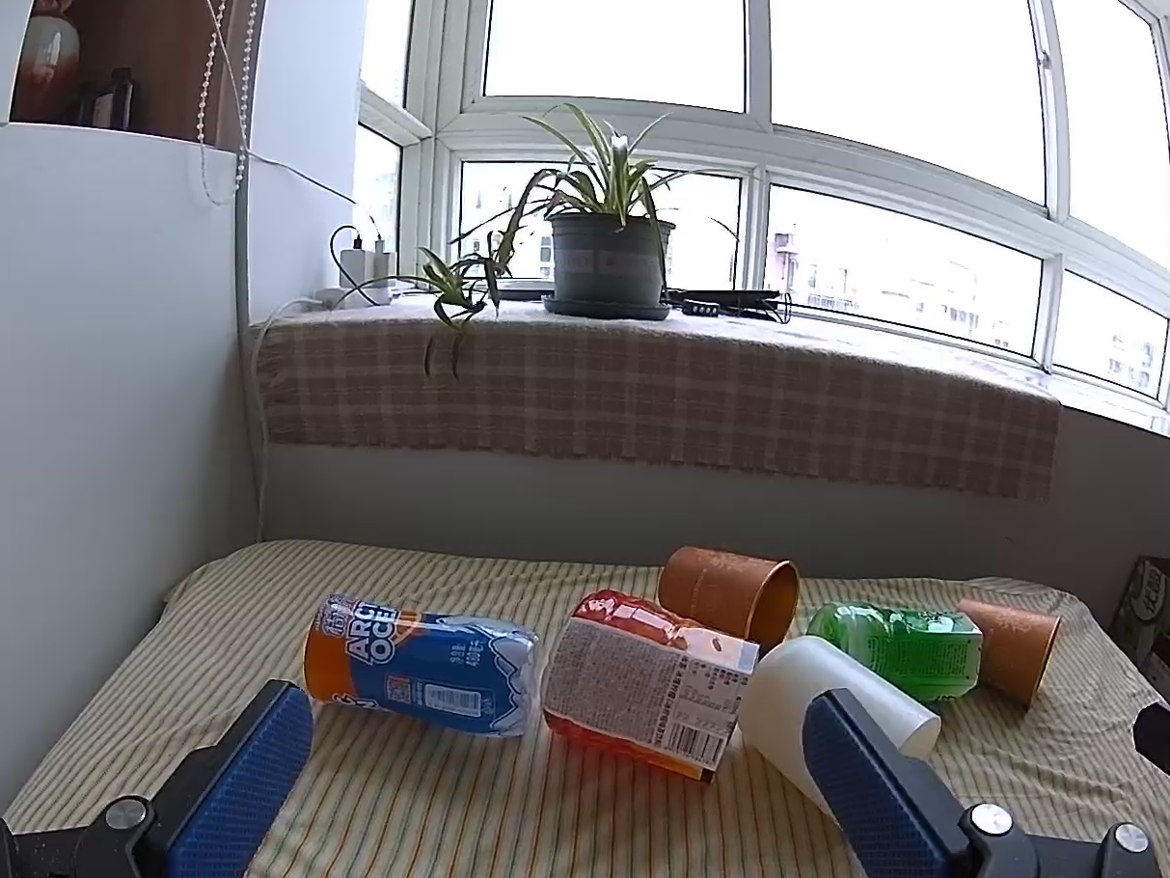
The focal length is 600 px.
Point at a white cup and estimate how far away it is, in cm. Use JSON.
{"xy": [795, 695], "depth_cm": 26.5}
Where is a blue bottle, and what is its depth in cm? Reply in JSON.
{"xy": [421, 670], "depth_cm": 29.0}
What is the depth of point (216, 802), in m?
0.070
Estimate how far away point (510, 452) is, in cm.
57.9
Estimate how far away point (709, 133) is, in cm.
104.2
